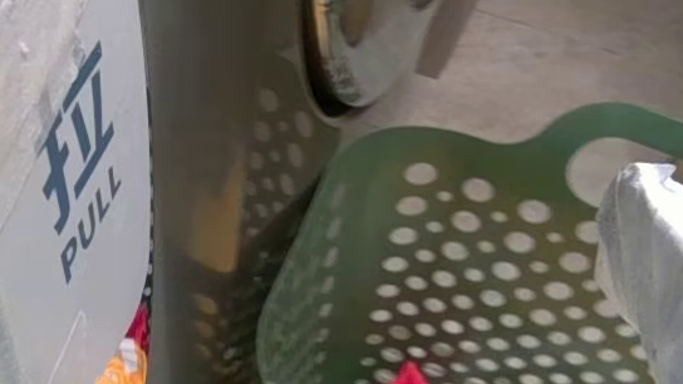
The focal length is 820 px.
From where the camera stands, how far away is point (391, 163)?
1.685ft

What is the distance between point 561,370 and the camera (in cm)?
57.2

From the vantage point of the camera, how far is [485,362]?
582 mm

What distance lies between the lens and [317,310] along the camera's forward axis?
56.9 cm

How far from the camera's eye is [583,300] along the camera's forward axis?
1.760ft

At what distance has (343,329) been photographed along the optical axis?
58.4 centimetres
